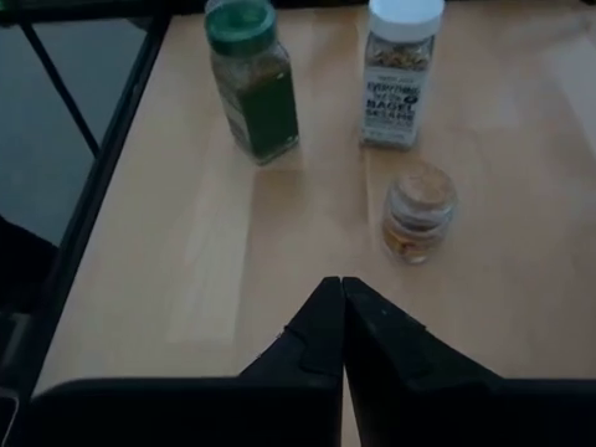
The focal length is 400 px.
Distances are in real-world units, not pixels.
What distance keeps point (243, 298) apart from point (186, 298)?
0.038m

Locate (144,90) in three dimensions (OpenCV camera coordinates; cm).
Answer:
(-14.8, -12.9, 39.1)

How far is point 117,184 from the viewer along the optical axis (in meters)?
0.326

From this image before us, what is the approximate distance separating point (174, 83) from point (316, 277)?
0.249 meters

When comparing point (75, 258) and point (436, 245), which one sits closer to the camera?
point (436, 245)

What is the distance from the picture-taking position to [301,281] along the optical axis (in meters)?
0.266

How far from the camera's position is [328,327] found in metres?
0.075

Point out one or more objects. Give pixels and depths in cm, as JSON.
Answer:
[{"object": "small amber jar", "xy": [419, 215], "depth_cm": 22.7}, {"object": "bagel seasoning jar", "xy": [402, 75], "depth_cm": 25.8}, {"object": "green jar", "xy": [253, 80], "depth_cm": 25.9}]

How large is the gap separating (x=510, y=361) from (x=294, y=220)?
16.2 centimetres

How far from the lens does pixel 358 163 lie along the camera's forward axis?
0.316m

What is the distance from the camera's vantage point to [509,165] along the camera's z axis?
0.989 ft

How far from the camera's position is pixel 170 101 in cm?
37.7

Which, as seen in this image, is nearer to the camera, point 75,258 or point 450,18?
point 75,258

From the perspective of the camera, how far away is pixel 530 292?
0.247 m

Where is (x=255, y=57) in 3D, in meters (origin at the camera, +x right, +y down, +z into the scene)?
(-0.026, -0.102, 0.249)

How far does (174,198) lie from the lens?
0.314 metres

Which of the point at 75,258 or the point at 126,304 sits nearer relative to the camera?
the point at 126,304

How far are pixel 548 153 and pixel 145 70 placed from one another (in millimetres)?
373
